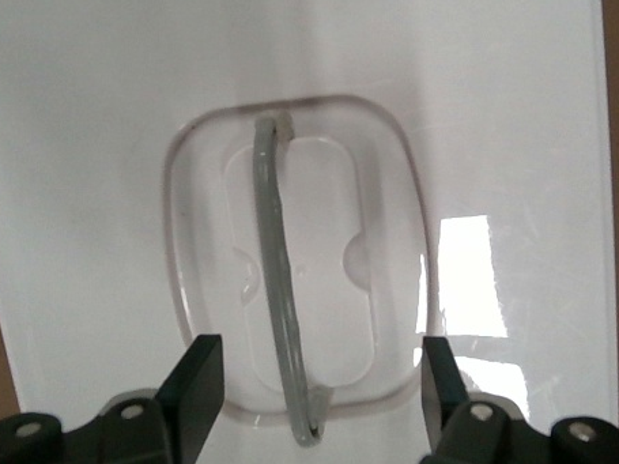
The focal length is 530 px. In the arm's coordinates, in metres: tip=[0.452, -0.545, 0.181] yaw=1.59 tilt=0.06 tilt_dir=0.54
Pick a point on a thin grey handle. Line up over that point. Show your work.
Thin grey handle: at (305, 403)
Spot straight below the gripper: (323, 333)
Offset right in the picture: about -0.005 m
Offset up in the picture: about -0.014 m
Picture right, in the arm's axes = (cos(yaw), sin(yaw)) = (cos(1.59), sin(1.59)) = (-0.019, 1.000)
Picture up, in the arm's axes = (-sin(yaw), cos(yaw)) = (-1.000, -0.019)
Move = offset right * picture right + offset up * picture up = -0.005 * (-0.019, 1.000) + (-0.014) * (-1.000, -0.019) = (0.014, -0.005) m
Target = tip + move = (0.452, -0.545) + (0.014, -0.005) = (0.466, -0.550) m
Length of the move = sqrt(0.014^2 + (-0.005)^2) = 0.015 m
Lined up to begin with (within 0.02 m)? 0.015 < 0.02, so yes
